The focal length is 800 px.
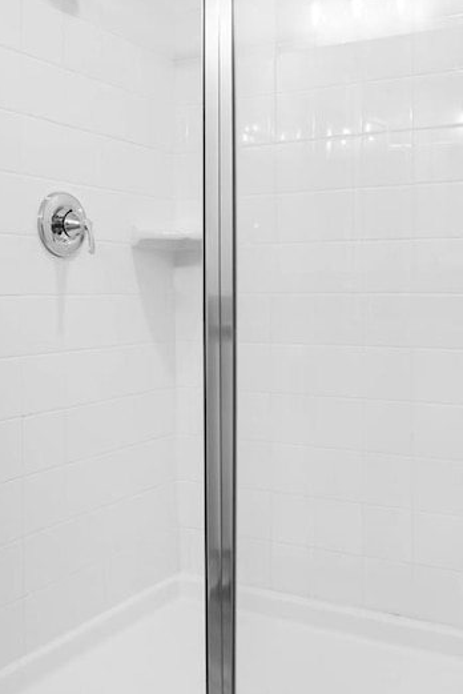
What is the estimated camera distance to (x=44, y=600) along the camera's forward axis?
1930mm

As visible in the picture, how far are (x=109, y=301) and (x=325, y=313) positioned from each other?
567mm

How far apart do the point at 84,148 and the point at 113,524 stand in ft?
2.94

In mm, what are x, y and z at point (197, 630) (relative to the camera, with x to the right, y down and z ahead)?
(-62, 539, 1601)

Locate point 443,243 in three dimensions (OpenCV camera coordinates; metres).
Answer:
(0.46, -0.23, 1.71)

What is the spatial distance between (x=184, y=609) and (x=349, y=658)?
355mm

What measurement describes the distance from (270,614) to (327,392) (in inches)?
17.7

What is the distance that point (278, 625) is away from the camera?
154cm

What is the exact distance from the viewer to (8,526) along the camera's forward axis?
6.12 feet

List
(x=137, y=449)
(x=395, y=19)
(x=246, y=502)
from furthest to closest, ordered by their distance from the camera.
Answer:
(x=137, y=449)
(x=395, y=19)
(x=246, y=502)

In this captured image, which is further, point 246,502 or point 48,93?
point 48,93

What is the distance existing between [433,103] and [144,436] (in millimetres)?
1016

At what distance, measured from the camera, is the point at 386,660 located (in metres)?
1.75

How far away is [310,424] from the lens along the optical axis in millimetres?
1667

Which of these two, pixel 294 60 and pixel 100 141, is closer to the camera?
pixel 294 60

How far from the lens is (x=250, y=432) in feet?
4.60

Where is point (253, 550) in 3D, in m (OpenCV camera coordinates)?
(0.04, 0.35, 1.43)

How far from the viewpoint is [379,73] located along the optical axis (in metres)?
1.68

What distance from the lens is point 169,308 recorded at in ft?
6.13

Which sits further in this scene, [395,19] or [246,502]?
[395,19]

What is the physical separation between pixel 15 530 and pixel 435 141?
4.19ft

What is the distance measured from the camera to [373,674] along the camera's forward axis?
1.71m

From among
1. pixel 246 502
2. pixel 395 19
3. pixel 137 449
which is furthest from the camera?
pixel 137 449
